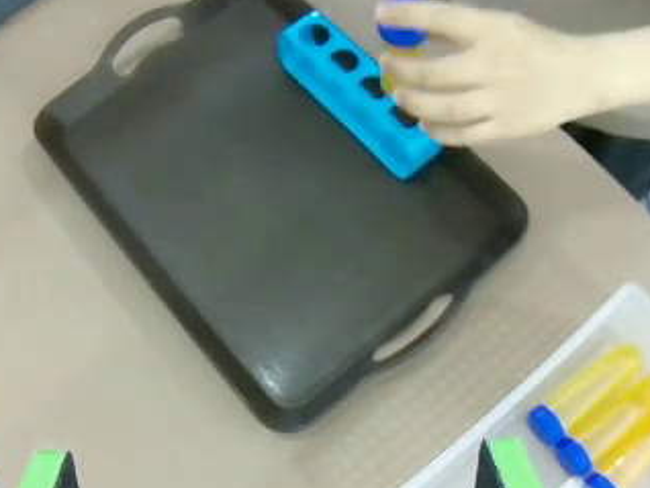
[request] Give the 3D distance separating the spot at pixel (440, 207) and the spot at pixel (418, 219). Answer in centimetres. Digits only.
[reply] 2.3
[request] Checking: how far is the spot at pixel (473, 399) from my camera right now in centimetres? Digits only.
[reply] 58.9
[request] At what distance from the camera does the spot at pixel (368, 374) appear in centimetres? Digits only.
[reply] 56.8
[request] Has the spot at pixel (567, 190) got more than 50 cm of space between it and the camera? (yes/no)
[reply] Yes.
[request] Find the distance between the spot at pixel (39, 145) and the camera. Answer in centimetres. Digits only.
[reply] 68.5
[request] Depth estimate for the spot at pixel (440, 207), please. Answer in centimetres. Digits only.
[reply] 64.6
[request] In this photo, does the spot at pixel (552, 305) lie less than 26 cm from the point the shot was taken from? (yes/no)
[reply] No.
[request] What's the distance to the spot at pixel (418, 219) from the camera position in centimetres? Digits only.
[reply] 64.2
